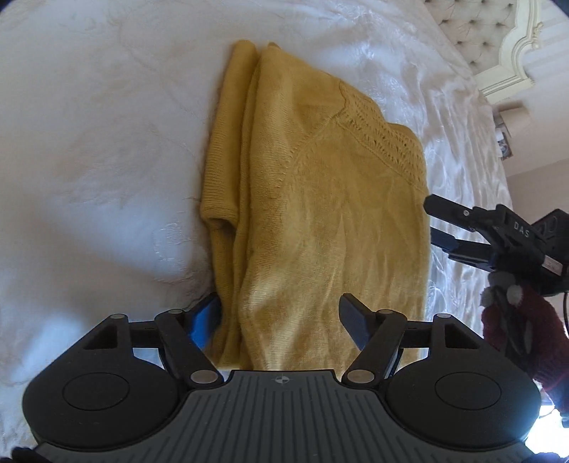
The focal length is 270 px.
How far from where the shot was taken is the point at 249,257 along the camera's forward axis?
13.5cm

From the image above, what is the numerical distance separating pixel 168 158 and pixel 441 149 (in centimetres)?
40.9

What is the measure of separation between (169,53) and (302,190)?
5.04 inches

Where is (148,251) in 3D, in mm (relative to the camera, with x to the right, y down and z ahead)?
(-60, 6, 109)

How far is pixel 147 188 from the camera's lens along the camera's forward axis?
11.2cm

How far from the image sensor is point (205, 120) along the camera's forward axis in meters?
0.14

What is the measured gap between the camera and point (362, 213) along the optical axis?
0.647ft

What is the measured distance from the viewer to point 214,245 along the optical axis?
0.13 metres

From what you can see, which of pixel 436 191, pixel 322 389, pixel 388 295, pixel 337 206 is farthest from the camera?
pixel 436 191

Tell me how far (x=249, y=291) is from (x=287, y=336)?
3.9 centimetres

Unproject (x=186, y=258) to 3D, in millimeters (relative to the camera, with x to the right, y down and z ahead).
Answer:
(-45, 10, 120)

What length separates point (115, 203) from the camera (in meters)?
0.10

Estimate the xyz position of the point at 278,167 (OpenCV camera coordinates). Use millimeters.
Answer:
(-2, -40, 147)

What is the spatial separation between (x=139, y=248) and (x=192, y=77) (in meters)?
0.11

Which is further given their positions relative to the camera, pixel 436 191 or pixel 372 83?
pixel 436 191

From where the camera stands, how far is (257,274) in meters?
0.13

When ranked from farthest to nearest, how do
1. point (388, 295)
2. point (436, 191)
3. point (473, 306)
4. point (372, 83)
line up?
point (473, 306) > point (436, 191) > point (372, 83) > point (388, 295)

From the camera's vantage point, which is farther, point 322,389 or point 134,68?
point 134,68

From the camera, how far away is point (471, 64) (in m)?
0.99

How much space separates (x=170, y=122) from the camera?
0.12 meters

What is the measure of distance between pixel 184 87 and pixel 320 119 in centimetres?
10.1

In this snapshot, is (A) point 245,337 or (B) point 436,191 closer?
(A) point 245,337

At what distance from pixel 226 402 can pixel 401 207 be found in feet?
0.72
